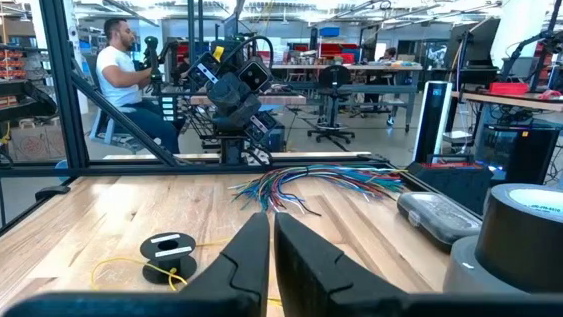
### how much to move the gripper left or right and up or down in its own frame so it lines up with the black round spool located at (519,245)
0.234 meters to the right, 0.105 meters down

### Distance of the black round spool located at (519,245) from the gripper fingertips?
approx. 0.296 meters

